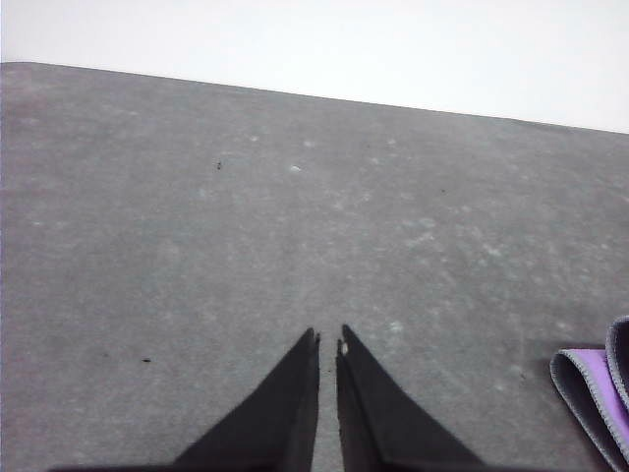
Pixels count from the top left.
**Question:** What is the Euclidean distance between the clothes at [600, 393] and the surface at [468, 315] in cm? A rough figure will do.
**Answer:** 9

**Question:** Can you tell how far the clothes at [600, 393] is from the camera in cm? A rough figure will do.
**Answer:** 25

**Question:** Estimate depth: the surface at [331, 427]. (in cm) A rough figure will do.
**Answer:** 23

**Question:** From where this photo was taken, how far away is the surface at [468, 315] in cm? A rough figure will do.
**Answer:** 32

